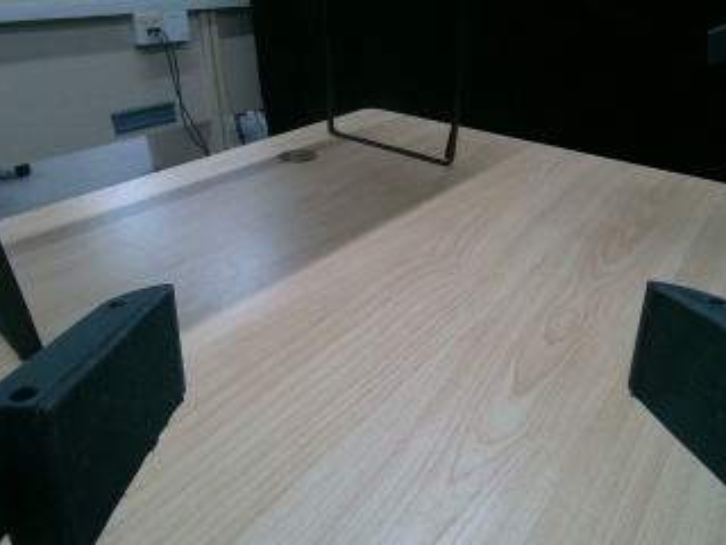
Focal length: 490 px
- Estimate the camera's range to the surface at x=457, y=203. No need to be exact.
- Around 0.63 meters
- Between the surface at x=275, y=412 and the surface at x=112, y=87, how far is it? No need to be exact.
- Around 1.62 meters
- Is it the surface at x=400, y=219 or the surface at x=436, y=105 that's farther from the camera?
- The surface at x=436, y=105
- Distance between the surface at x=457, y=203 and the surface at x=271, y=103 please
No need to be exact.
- Around 1.42 meters
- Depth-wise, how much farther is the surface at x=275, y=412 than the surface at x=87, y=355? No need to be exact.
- Around 0.26 meters
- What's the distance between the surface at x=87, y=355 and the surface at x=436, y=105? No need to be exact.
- Around 1.30 meters
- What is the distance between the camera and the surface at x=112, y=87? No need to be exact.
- Around 1.58 meters
